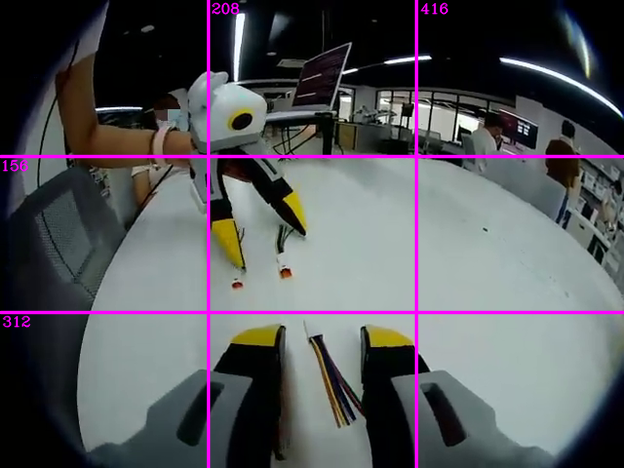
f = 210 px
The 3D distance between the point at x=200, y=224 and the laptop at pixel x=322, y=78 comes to 58.2 cm.
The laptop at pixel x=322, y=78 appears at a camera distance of 51.6 cm.
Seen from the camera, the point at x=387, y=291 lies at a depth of 17.6 cm.
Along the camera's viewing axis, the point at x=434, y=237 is 25.5 cm out.
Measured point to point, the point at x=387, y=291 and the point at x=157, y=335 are 20.8 cm apart.
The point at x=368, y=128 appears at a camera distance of 423.9 cm.
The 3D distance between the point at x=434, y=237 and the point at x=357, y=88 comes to 617.3 cm.
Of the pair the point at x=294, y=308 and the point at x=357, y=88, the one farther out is the point at x=357, y=88.
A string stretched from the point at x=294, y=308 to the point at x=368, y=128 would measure 499.7 cm.
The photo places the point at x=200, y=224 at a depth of 26.8 cm.
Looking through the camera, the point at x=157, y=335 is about 11.8 cm away.
